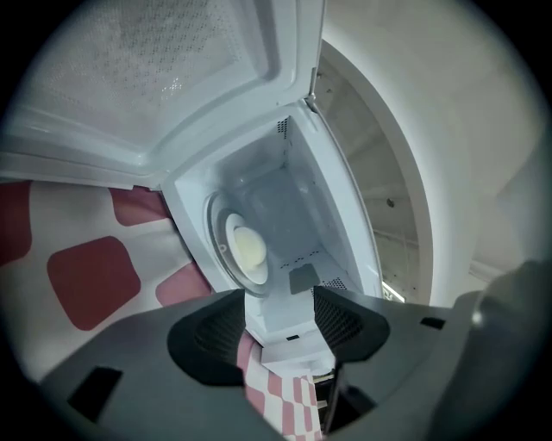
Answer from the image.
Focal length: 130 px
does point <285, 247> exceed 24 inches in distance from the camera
No.
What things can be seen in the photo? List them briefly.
Microwave, round dish, pale rounded item, checked cloth, gripper fingers
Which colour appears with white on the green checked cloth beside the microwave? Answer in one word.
Red
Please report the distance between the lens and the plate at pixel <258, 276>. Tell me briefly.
I'd say 9.0 inches.
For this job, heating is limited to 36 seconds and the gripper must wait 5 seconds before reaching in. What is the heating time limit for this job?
36 seconds
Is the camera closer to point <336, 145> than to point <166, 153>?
No.
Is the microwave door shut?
No, it's open.
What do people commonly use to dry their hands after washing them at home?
A towel
